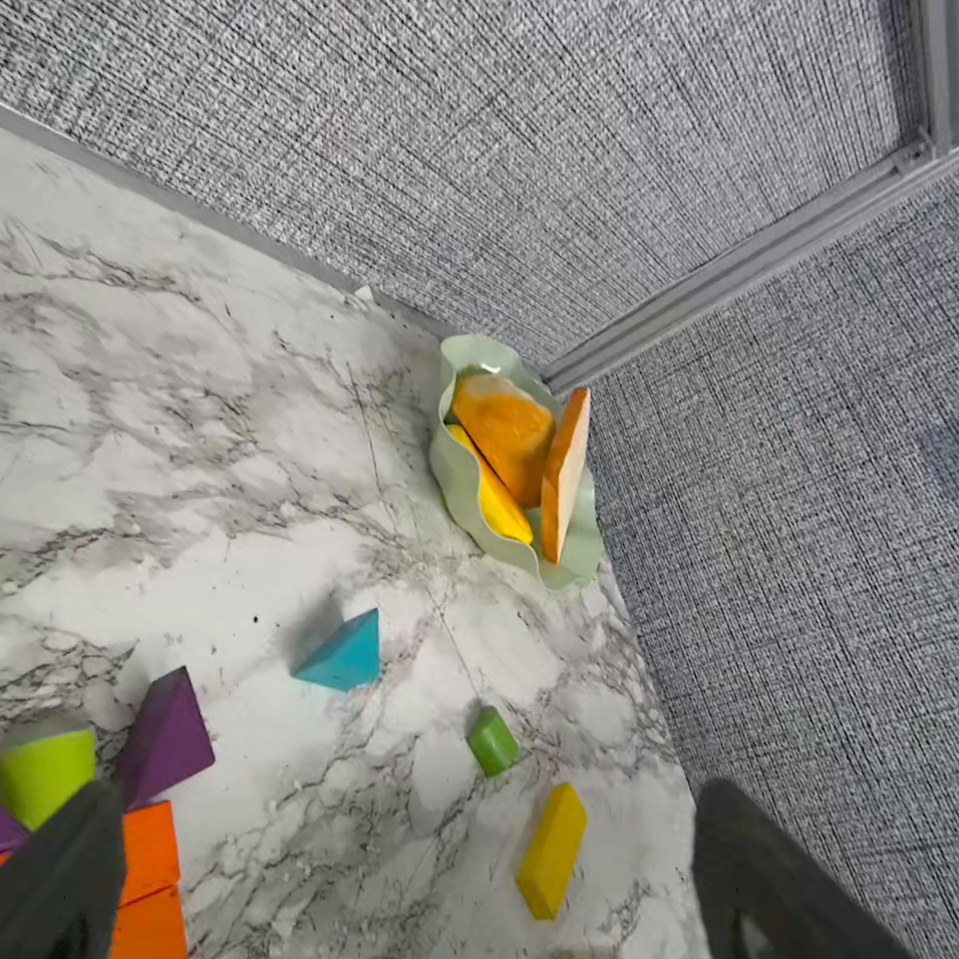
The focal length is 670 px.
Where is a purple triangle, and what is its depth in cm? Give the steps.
Pixel: (165, 754)
Opposite edges: (141, 704), (179, 781)
Size in pixels = sqrt((179 - 141)^2 + (781 - 704)^2) = 86 px
Real size ≈ 3.4 cm
Distance = focal length * real size / size in pixels = 670 * 3.4 / 86 = 26.5 cm
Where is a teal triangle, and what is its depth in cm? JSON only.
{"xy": [345, 662], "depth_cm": 36.4}
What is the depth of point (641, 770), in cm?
61.4
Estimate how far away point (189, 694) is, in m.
0.285
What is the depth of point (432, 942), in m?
0.362
